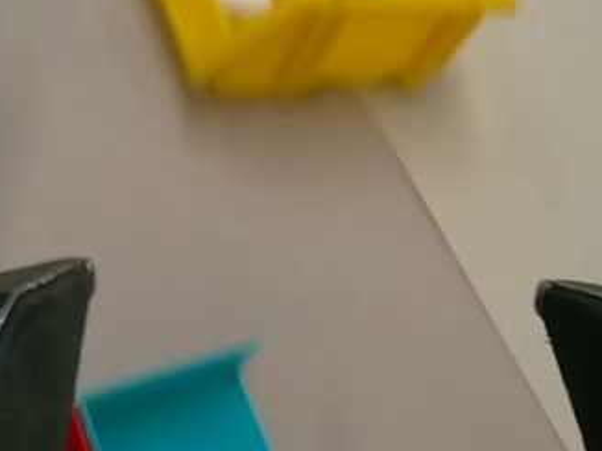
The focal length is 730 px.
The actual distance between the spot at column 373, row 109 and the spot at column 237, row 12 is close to 3.9 in.
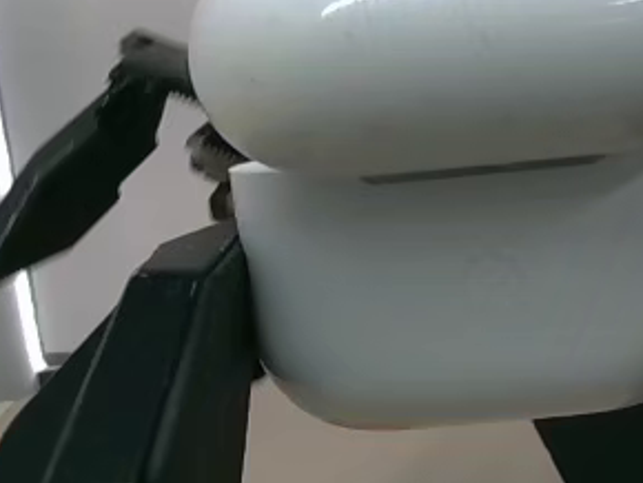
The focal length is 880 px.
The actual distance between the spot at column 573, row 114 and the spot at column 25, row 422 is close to 2.0 in.
